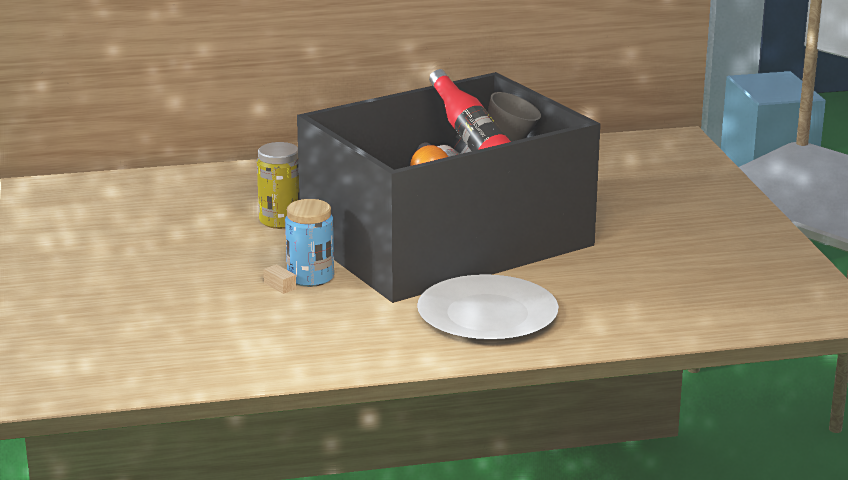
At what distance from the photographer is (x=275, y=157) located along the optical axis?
9.376 ft

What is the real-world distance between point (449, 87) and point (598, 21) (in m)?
0.54

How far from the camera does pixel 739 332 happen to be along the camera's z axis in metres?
2.57

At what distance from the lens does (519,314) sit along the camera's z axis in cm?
261.8

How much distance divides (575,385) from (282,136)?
85.8cm

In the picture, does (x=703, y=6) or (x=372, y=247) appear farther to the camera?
(x=703, y=6)

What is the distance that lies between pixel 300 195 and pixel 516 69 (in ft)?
1.99

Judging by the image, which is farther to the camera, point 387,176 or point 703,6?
point 703,6

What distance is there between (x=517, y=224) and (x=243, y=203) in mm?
546

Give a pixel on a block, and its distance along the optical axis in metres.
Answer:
(279, 279), 2.687 metres

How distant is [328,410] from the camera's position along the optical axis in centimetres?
348.1

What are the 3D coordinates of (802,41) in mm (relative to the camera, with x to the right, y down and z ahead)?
(1245, -653, 5568)

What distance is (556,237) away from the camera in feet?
9.19

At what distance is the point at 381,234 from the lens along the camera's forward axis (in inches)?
103.97

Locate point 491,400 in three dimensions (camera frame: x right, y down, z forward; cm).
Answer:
(14.2, 33.7, 355.1)

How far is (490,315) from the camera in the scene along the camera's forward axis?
102.96 inches

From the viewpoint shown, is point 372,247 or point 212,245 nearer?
point 372,247

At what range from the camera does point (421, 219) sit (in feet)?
8.64

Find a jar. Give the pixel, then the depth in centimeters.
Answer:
(277, 182), 287.3 centimeters
